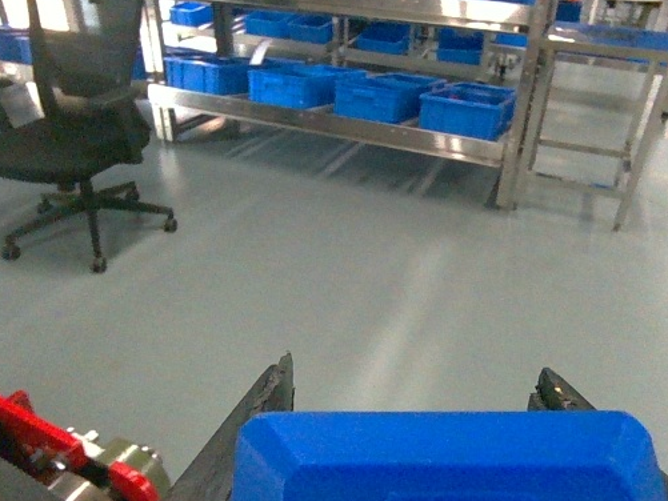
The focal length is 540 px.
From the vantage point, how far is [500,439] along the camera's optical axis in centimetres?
6.1

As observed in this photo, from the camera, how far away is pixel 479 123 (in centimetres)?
233.0

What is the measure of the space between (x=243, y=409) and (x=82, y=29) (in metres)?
2.39

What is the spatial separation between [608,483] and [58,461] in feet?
1.52

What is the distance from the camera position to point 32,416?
44.4 centimetres

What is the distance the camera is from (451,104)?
2.35 metres

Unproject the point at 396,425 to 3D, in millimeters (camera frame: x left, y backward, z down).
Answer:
(-7, -62, 21)

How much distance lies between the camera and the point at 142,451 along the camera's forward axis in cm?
44.3

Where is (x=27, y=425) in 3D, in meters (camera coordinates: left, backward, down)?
(0.245, -0.441, 0.141)

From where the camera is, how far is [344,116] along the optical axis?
2.61m

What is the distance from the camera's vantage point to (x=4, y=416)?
0.45 m

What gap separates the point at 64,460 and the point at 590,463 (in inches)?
17.97

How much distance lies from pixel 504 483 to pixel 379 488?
14mm

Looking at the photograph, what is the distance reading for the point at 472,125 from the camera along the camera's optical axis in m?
2.35

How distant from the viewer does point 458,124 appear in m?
2.37

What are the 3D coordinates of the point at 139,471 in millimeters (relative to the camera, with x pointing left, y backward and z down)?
(150, -418, 171)
